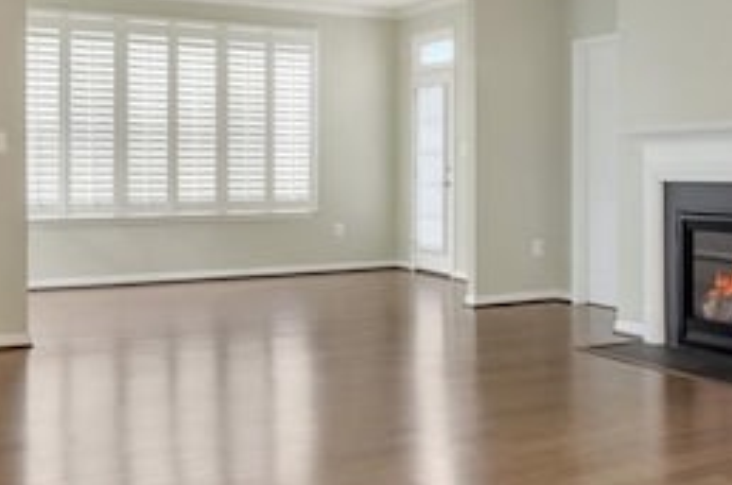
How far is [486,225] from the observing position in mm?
7830

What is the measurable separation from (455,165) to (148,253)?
2.82 metres

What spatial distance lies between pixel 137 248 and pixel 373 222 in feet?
7.40

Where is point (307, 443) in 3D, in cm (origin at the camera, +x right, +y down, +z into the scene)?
(-20, 76, 417)

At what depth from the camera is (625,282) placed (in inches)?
257

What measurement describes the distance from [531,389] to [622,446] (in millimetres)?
1040

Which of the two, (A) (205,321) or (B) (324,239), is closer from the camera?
(A) (205,321)

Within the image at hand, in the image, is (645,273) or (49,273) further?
(49,273)

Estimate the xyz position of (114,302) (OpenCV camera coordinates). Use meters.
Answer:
(-1.88, 0.43, 8.66)

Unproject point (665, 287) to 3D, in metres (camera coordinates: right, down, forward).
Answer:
(1.77, 0.28, 5.97)

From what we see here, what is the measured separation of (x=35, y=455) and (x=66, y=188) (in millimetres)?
5593

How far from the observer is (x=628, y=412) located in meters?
4.39

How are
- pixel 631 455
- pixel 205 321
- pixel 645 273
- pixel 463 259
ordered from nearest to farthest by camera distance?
pixel 631 455 < pixel 645 273 < pixel 205 321 < pixel 463 259

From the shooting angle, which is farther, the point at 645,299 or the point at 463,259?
the point at 463,259

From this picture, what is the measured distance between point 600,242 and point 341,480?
448cm

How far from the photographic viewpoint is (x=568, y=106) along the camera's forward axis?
7915 mm

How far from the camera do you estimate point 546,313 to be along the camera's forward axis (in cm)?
734

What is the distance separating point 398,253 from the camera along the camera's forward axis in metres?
10.7

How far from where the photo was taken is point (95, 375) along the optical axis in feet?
18.8

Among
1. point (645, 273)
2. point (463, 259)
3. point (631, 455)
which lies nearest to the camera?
point (631, 455)

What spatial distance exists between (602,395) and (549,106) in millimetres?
3696

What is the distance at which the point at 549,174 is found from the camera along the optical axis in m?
8.00

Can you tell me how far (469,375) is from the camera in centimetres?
530
